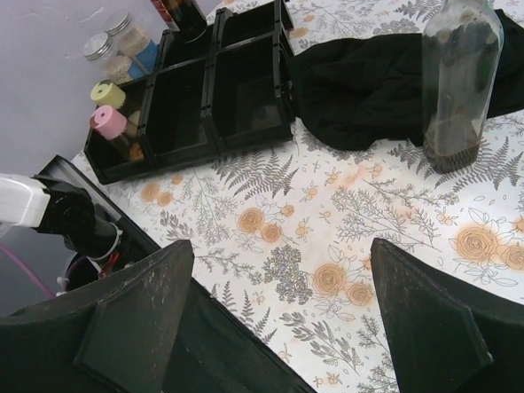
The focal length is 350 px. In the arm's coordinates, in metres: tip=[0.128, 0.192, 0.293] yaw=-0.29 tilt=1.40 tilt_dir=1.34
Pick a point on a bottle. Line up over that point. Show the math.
Bottle: pixel (464, 35)
Where the gripper would land: (373, 340)
Error right in the picture ≈ 0.124 m
Error up in the picture ≈ 0.196 m
Picture right, in the arm's axes = (cos(yaw), sin(yaw)) = (cos(-0.29), sin(-0.29)) = (0.958, -0.286)
Picture up, in the arm's axes = (-sin(yaw), cos(yaw)) = (0.286, 0.958)
Move = error right × picture right + error up × picture up = 0.124 × (0.958, -0.286) + 0.196 × (0.286, 0.958) = (0.175, 0.152) m
Goal = tip + move = (0.128, 0.192) + (0.175, 0.152) = (0.303, 0.344) m
Distance to move = √(0.175² + 0.152²) = 0.232 m
Already lined up (within 0.02 m)? 0.232 ≥ 0.02, so no
